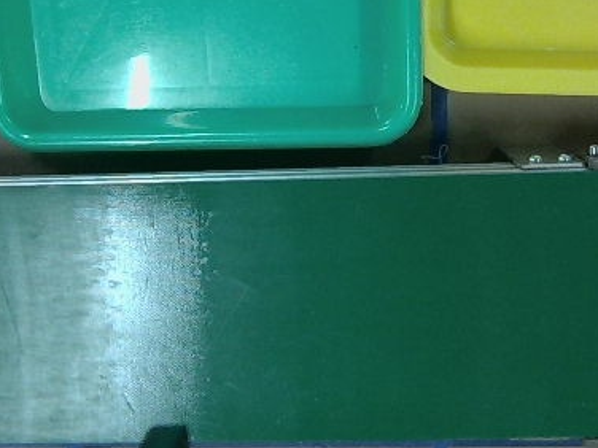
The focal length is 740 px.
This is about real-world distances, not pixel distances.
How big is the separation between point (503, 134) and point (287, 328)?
6.73 inches

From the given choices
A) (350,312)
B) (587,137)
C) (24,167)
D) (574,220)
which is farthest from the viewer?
(24,167)

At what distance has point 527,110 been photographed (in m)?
0.428

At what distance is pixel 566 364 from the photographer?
15.51 inches

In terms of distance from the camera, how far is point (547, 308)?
0.387m

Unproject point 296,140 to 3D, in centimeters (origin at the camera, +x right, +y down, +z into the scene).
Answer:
(-0.1, -4.7, 41.8)

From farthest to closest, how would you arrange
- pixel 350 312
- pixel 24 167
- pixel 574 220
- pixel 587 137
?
pixel 24 167, pixel 587 137, pixel 350 312, pixel 574 220

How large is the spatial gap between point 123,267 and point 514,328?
212 millimetres

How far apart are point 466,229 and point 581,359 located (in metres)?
0.096

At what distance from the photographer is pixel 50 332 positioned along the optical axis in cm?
42.5

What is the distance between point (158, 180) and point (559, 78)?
0.224 meters

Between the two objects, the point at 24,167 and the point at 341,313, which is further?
the point at 24,167

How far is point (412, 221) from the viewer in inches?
15.08

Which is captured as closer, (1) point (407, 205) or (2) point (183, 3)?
(1) point (407, 205)

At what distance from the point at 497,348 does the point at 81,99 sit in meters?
0.283

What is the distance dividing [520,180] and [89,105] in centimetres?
25.9

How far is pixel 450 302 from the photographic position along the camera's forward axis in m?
0.392

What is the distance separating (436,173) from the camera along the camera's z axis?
14.78 inches

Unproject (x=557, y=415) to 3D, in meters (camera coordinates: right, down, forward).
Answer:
(0.141, 0.104, 0.401)

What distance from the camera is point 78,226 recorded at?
0.406m

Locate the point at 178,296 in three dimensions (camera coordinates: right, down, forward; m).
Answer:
(-0.064, 0.039, 0.410)

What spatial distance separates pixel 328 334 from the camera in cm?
40.5
